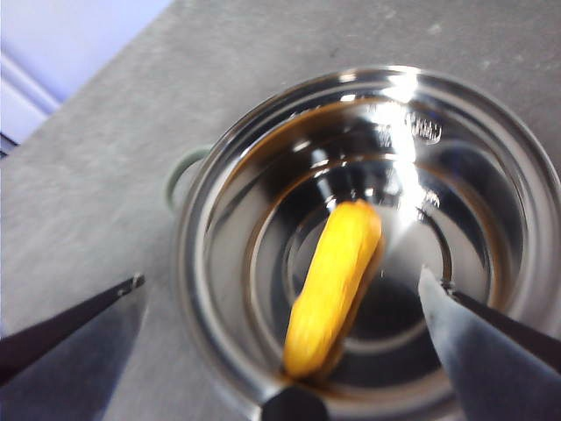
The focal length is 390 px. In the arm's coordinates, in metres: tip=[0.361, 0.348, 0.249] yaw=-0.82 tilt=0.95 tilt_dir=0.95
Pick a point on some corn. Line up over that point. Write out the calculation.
Corn: at (337, 281)
Where the gripper would land: (352, 375)
Error right in the image ≈ 0.000 m
Error up in the image ≈ 0.055 m
Image right, in the arm's axes = (cos(yaw), sin(yaw)) = (cos(-0.82), sin(-0.82)) = (0.682, -0.731)
Image up, in the arm's axes = (-sin(yaw), cos(yaw)) = (0.731, 0.682)
Move = error right · image right + error up · image up = 0.000 · (0.682, -0.731) + 0.055 · (0.731, 0.682) = (0.040, 0.038) m
Target = tip + move = (0.361, 0.348) + (0.040, 0.038) = (0.401, 0.386) m
Distance to move = √(0.040² + 0.038²) = 0.055 m
Lined up already (within 0.02 m)? 0.055 ≥ 0.02, so no
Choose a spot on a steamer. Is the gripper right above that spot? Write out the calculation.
Steamer: at (220, 211)
Where the gripper would land: (352, 375)
Error right in the image ≈ -0.082 m
Error up in the image ≈ 0.106 m
Image right, in the arm's axes = (cos(yaw), sin(yaw)) = (cos(-0.82), sin(-0.82)) = (0.682, -0.731)
Image up, in the arm's axes = (-sin(yaw), cos(yaw)) = (0.731, 0.682)
Move = error right · image right + error up · image up = -0.082 · (0.682, -0.731) + 0.106 · (0.731, 0.682) = (0.022, 0.132) m
Target = tip + move = (0.361, 0.348) + (0.022, 0.132) = (0.383, 0.480) m
Distance to move = √(0.022² + 0.132²) = 0.134 m
Lined up (within 0.02 m)? 0.134 ≥ 0.02, so no
